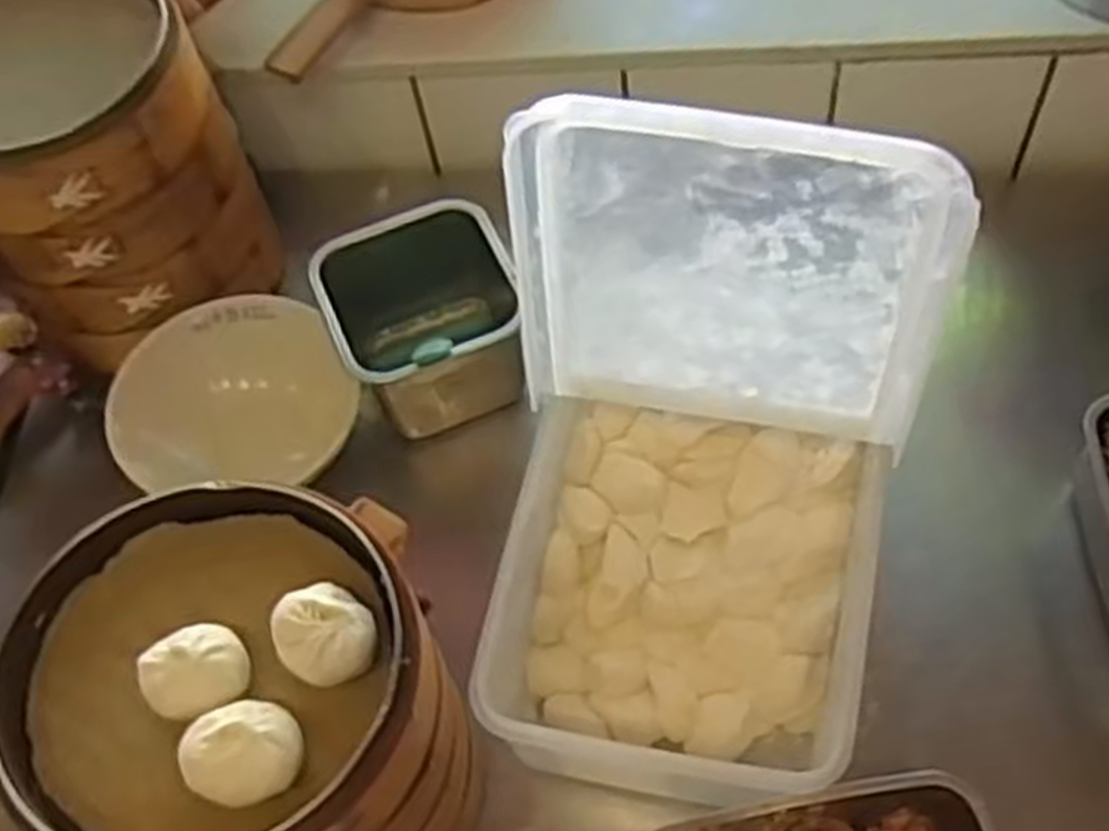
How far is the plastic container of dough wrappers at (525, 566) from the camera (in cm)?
62.9
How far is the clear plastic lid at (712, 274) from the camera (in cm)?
53.8
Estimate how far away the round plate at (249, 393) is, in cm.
70.6
